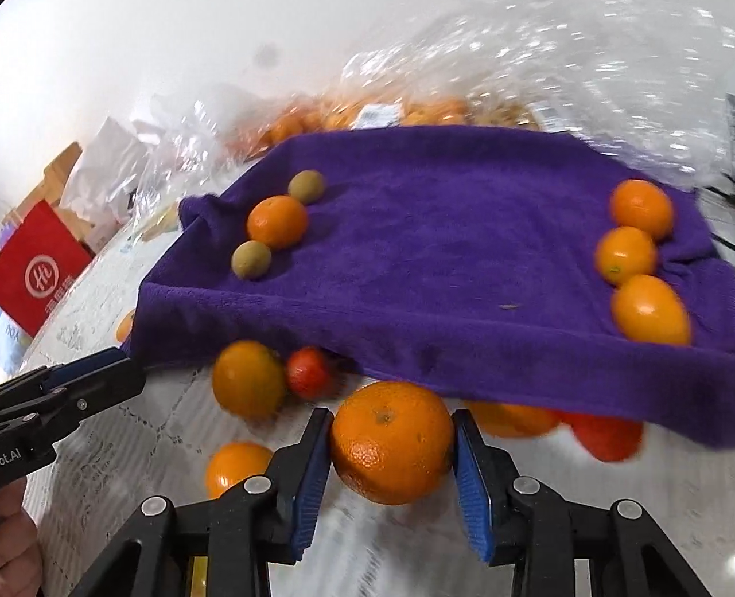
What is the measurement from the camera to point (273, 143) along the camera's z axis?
0.395m

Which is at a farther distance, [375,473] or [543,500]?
[375,473]

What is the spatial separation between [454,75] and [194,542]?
0.418 m

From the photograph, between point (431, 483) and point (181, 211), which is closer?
point (431, 483)

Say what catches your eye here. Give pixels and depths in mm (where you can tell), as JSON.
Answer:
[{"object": "red fruit", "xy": [308, 373], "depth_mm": 142}, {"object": "purple towel", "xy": [443, 248], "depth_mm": 199}, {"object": "red bag", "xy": [35, 268]}, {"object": "large orange", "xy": [392, 443], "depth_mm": 94}]

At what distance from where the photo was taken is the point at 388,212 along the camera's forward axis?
23.8cm

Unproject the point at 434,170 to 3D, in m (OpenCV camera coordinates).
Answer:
(0.052, -0.105, 0.271)

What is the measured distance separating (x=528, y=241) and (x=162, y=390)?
0.229m

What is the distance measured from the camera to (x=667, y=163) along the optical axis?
0.559ft

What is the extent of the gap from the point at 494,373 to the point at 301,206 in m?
0.165

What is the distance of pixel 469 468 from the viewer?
86 mm

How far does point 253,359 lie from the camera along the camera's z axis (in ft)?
0.469

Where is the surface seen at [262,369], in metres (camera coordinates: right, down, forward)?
(-0.044, 0.029, 0.142)

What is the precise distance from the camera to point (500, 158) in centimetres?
25.0

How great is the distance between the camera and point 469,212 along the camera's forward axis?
0.726ft

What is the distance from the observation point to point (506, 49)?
0.279 m

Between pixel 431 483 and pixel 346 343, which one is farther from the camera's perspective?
pixel 346 343

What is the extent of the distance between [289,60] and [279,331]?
0.445 m
